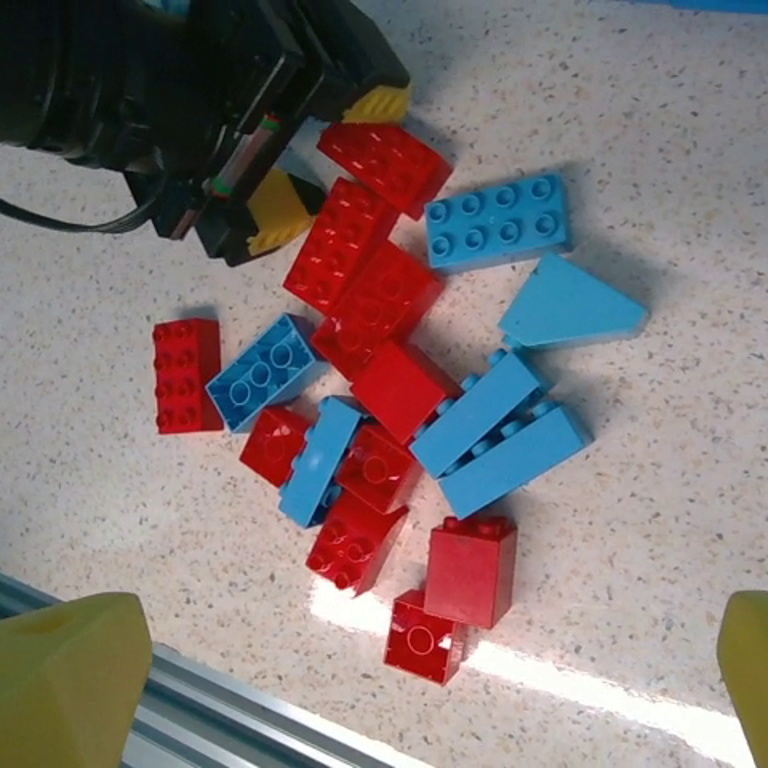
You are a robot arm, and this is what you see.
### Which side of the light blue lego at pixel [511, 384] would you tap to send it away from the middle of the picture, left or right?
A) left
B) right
A

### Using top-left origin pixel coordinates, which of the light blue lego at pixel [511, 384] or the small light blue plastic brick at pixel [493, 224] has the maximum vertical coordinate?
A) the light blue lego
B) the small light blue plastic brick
A

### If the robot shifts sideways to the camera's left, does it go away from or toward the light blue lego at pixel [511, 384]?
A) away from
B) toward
A

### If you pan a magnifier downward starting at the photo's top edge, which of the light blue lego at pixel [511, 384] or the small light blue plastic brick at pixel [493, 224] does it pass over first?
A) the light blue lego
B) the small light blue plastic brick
B

